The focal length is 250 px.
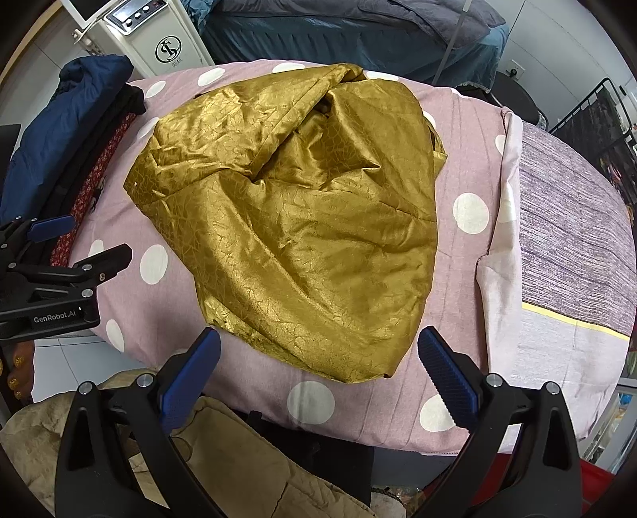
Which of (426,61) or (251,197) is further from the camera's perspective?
(426,61)

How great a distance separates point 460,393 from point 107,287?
0.564 m

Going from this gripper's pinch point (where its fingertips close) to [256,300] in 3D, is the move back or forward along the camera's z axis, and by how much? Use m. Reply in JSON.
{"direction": "forward", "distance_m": 0.091}

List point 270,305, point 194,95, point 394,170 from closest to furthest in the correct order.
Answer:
point 270,305 < point 394,170 < point 194,95

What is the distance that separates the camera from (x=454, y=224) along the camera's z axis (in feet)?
1.080

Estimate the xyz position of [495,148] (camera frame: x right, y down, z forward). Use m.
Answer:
(0.344, -0.212, 0.341)

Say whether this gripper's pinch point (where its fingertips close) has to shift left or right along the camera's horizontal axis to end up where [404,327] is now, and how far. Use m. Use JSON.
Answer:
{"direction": "right", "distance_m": 0.099}

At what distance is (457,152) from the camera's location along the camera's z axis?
34.9 cm

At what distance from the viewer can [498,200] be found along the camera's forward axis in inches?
12.68

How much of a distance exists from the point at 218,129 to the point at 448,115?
412mm

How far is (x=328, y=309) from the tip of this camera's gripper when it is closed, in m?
0.112

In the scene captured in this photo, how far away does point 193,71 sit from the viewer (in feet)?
1.512

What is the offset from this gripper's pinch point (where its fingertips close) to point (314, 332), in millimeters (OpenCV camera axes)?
(-3, 31, 89)

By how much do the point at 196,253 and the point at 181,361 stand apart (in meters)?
0.181

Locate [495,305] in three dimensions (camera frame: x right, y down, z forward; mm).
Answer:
(250, 65, 271)

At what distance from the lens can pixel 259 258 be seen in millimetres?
235

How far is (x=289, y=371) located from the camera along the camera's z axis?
1.007 feet

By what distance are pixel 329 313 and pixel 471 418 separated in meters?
0.188

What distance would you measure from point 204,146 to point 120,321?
36.3 cm

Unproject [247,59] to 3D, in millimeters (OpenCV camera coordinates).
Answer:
(-436, -1248, 1115)

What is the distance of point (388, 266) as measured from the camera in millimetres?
274

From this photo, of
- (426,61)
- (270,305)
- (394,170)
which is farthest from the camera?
(426,61)

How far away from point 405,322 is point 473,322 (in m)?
0.135

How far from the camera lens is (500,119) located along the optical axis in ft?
1.165

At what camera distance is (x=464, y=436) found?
0.254m

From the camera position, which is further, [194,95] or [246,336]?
[194,95]
